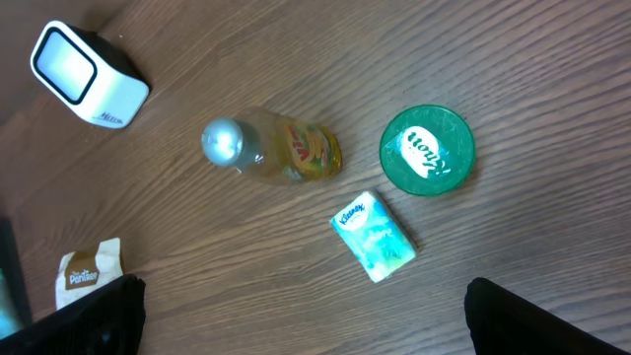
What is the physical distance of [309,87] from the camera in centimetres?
35.2

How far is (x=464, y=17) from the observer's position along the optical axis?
11.26 inches

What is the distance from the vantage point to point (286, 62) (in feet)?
1.191

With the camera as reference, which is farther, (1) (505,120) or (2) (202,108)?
(2) (202,108)

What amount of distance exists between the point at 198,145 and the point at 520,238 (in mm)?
371

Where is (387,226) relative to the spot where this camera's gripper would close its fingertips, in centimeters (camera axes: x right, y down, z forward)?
(6.8, 1.0, 19.5)

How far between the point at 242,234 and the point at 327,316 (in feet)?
0.455

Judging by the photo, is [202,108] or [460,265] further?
[202,108]

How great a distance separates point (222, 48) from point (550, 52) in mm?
345

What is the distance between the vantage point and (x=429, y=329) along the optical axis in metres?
0.303

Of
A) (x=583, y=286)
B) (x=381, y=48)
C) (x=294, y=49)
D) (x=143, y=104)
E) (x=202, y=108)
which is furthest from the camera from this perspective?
(x=143, y=104)

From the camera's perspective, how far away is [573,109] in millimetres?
254

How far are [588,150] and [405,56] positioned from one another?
0.170 meters

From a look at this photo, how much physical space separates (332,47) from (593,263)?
0.301 metres

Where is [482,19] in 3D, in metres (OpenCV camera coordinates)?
(0.150, -0.139, 0.280)

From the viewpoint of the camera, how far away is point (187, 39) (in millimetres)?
425

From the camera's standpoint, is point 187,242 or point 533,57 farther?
point 187,242

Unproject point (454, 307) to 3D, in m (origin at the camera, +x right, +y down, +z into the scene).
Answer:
(0.130, 0.121, 0.294)

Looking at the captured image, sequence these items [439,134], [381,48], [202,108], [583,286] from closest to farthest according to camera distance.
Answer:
[439,134] < [583,286] < [381,48] < [202,108]

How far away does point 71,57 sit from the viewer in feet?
1.338

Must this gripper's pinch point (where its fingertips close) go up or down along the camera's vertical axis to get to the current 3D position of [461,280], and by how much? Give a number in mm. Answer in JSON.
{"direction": "down", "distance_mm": 60}

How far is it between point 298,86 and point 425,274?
23.6 cm

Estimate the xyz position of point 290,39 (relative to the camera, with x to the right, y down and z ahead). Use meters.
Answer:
(-0.026, -0.154, 0.360)

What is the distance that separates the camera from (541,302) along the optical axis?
265 millimetres

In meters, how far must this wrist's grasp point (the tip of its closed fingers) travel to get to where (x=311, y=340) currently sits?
0.300

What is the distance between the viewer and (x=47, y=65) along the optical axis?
0.417 metres

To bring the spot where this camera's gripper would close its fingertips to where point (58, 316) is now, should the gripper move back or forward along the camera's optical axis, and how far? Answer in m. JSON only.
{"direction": "back", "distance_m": 0.028}
